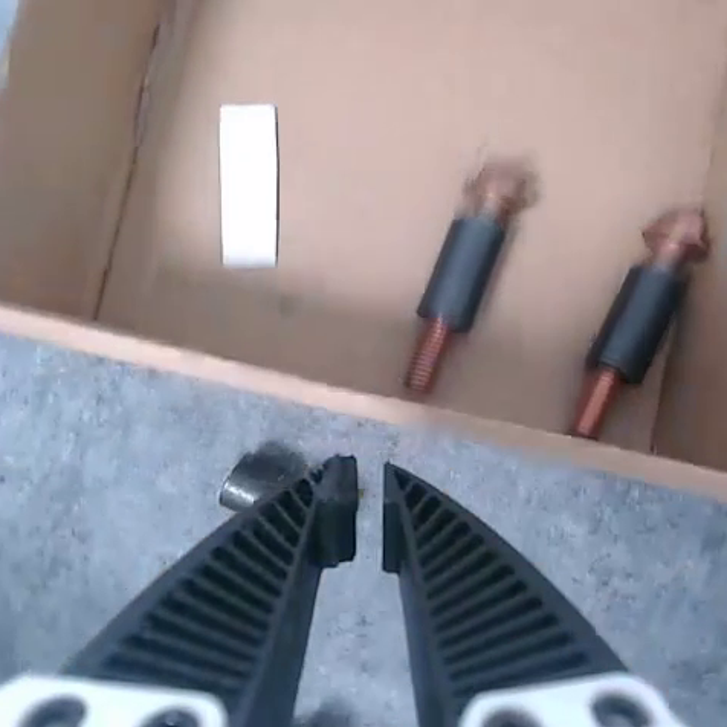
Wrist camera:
To fit around the white label, the fingers should spread 1.9cm.
The estimate for the length of the white label is 5.3cm.
The Euclidean distance from the loose black sleeve located at (255,478) to the white label located at (249,184) measures 9.4cm.
